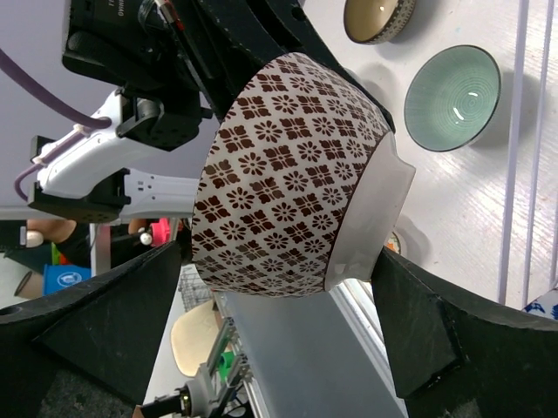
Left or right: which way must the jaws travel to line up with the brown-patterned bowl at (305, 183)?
Right.
